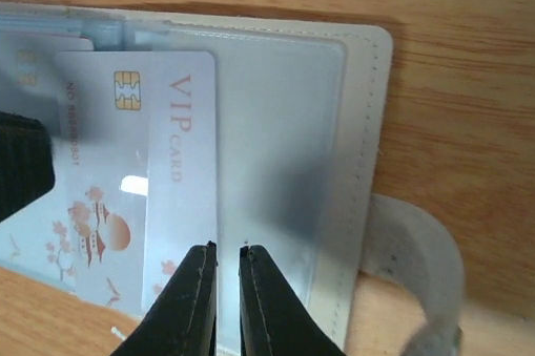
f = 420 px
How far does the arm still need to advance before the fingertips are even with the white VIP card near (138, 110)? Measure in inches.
About 1.6 in.
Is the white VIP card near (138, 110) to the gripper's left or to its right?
Left.
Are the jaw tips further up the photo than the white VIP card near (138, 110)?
No.
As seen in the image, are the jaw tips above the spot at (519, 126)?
No.
